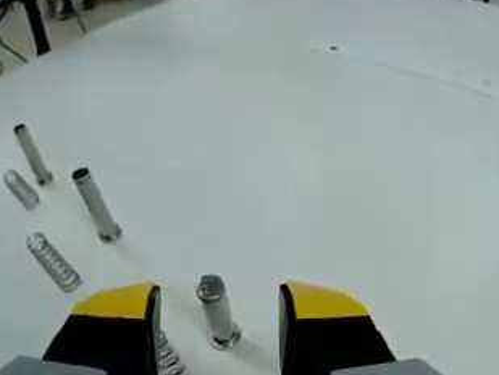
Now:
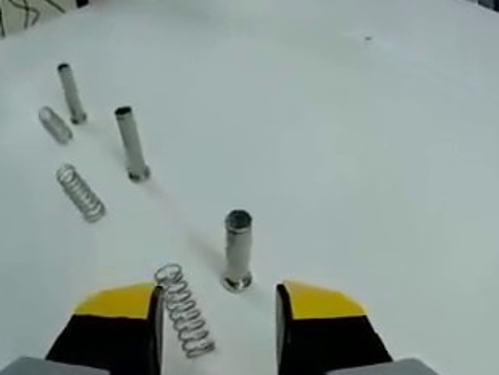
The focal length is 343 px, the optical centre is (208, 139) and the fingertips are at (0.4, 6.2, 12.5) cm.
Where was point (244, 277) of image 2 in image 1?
[232, 333]
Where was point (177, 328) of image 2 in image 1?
out of view
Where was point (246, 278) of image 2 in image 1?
[234, 334]
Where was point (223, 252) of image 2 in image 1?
[203, 316]
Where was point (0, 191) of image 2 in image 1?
out of view
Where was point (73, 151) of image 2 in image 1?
[41, 215]
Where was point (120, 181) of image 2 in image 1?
[91, 244]
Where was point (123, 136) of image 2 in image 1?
[85, 200]
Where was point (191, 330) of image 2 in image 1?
out of view
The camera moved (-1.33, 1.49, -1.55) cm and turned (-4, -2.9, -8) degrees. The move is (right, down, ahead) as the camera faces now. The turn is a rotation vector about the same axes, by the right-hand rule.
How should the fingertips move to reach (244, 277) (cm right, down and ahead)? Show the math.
Same point in image 1: (232, 333)
Lens distortion: too large to triangulate
Depth: about 17.1 cm
Right of the camera: about 1.9 cm
Down from the camera: about 7.3 cm
From the fingertips = (right, down, depth) - fingertips = (1.9, 7.3, 17.1) - (0.4, 6.2, 12.5) = (1.5, 1.1, 4.6) cm
Between the fingers? no
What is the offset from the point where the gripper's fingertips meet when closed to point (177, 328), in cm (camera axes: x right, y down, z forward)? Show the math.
Same point in image 1: out of view, so can't triangulate
Depth: about 15.6 cm
Right of the camera: about -1.5 cm
Down from the camera: about 9.7 cm
From the fingertips = (right, down, depth) - fingertips = (-1.5, 9.7, 15.6) - (0.4, 6.2, 12.5) = (-1.9, 3.5, 3.1) cm
Between the fingers? no
